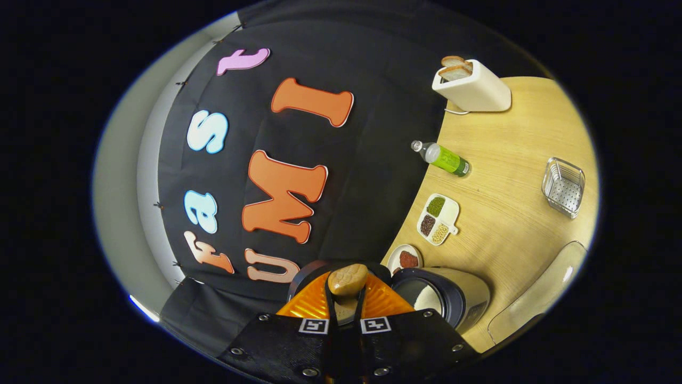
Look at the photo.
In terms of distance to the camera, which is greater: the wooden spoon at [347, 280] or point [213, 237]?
point [213, 237]
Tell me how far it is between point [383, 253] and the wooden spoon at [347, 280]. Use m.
0.785
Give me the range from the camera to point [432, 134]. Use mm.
595
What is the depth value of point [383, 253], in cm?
81.3
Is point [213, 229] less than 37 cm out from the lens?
No
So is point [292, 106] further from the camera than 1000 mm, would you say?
No
